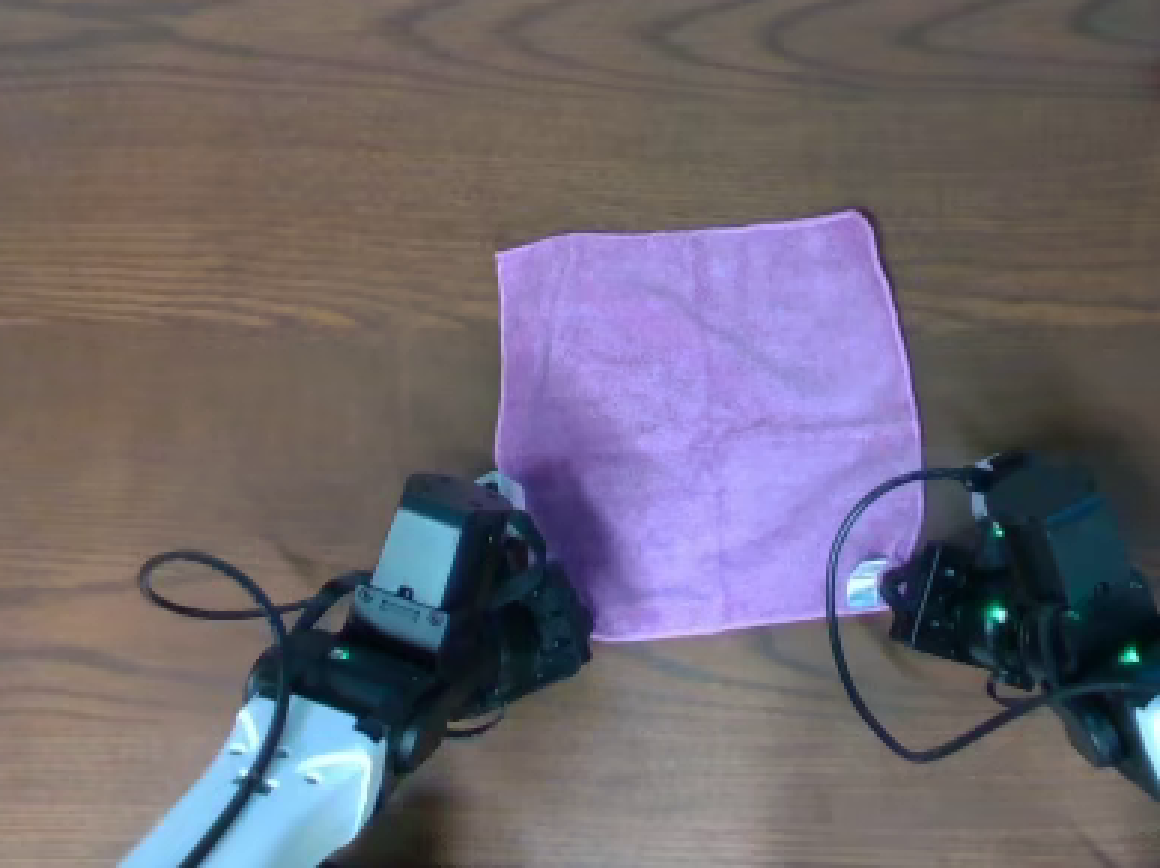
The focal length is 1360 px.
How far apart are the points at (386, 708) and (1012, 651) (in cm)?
34.7
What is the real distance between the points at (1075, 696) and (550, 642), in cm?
29.3
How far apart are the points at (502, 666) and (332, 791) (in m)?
0.186
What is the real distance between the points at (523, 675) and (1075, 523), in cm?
32.0
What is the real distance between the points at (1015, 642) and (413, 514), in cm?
34.2
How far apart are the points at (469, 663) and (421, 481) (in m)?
0.102
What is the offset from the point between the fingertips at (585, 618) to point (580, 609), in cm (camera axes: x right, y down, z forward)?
-0.2, -0.8, -1.6
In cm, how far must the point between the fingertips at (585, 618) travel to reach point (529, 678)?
10.3
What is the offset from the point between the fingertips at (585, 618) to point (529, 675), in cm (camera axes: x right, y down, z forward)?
-2.2, 1.7, -9.9
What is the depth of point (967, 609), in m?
0.796
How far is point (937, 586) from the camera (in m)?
0.796
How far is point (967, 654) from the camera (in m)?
0.806
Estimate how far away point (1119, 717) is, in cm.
64.8
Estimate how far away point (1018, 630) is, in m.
0.759
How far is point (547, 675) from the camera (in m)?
0.779
